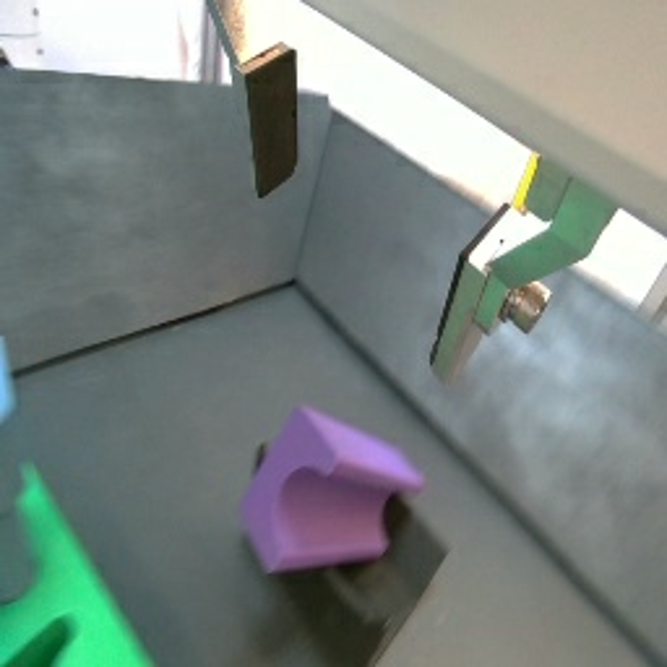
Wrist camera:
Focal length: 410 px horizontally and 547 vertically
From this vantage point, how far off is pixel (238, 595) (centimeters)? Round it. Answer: The estimated depth of pixel (238, 595) from the camera is 29 cm.
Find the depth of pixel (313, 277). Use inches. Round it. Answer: From the lens, pixel (313, 277) is about 22 in away.
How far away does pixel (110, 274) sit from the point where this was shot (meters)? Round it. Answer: From the viewpoint of this photo, pixel (110, 274) is 0.41 m away.
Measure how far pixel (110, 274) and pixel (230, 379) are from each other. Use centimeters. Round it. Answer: The straight-line distance between pixel (110, 274) and pixel (230, 379) is 15 cm.
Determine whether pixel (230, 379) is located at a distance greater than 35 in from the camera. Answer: no
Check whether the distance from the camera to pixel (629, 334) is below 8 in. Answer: no
